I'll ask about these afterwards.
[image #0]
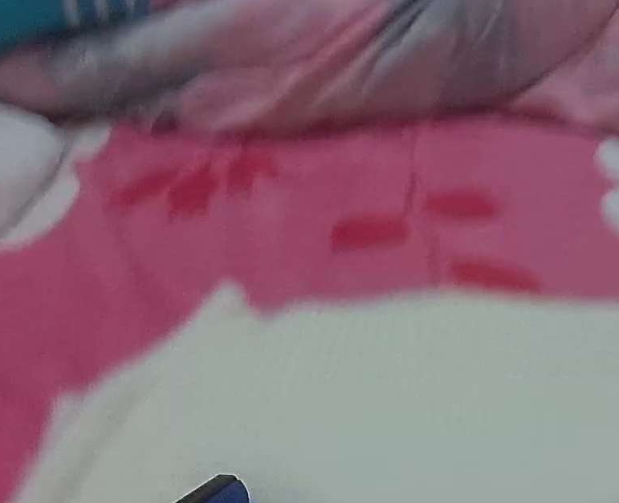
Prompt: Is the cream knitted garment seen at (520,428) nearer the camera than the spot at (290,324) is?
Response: yes

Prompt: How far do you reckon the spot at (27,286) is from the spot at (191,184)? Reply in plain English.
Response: Just about 140 millimeters.

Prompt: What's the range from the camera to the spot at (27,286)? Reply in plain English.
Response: It's 309 millimeters away.

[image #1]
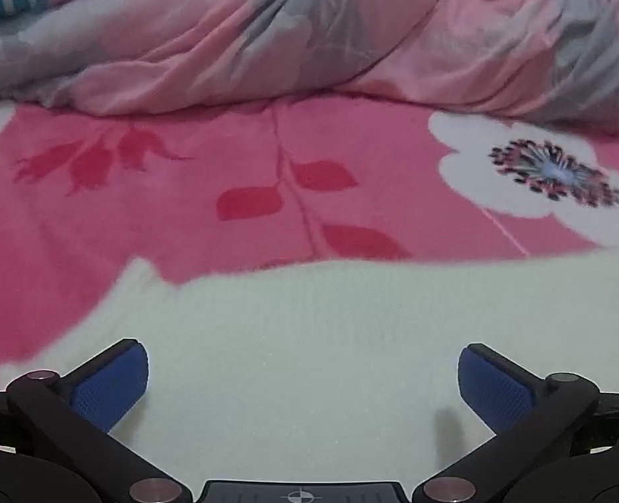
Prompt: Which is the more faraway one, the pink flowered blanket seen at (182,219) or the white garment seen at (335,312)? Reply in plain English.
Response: The more distant is the pink flowered blanket.

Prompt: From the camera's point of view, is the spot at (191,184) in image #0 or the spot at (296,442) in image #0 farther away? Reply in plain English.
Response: The spot at (191,184) in image #0, by depth.

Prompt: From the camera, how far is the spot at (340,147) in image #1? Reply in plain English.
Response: Somewhere near 405 millimeters.

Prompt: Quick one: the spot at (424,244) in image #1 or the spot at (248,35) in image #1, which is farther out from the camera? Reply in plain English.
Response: The spot at (248,35) in image #1.

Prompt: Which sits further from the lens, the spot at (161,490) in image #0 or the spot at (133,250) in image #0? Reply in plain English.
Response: The spot at (133,250) in image #0 is farther.

